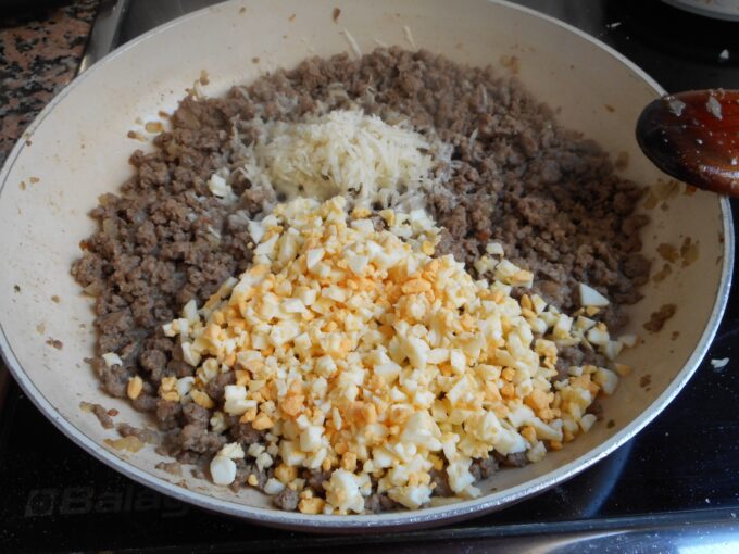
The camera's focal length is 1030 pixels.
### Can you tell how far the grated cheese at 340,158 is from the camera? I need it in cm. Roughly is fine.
40 cm.

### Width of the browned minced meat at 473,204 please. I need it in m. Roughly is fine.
0.21 m.

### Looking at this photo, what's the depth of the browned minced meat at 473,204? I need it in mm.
399 mm.

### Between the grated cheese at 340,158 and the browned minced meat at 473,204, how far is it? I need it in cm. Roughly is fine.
5 cm.

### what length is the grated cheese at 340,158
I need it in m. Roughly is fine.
0.07 m.

